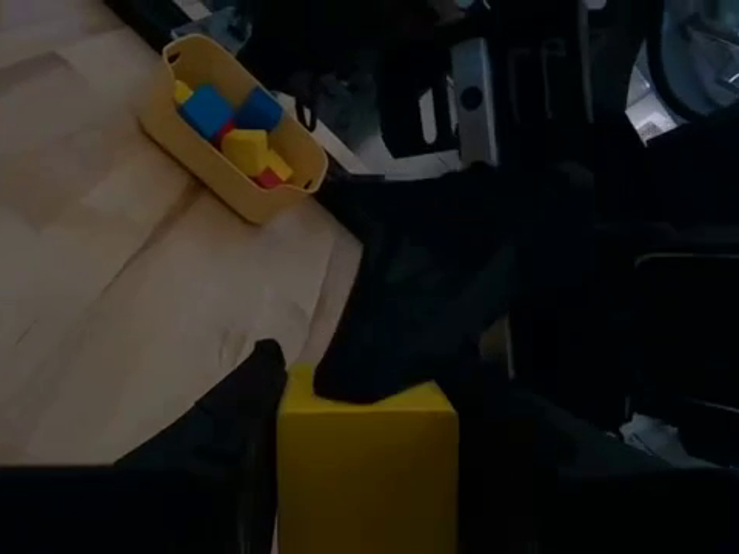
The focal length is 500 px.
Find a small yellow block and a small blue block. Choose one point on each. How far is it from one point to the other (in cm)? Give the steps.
Small yellow block: pixel (244, 143), depth ≈ 39.6 cm
Small blue block: pixel (207, 110), depth ≈ 37.0 cm
Offset across the image ≈ 3.0 cm
Depth offset = 39.6 - 37.0 = 2.6 cm
Distance = √(offset across the image² + depth offset²) = √(3.0² + 2.6²) = 4.0 cm
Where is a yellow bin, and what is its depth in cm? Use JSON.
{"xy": [199, 62], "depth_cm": 42.4}
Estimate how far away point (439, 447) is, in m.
0.08
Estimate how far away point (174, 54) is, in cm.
39.0
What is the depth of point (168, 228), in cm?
34.7
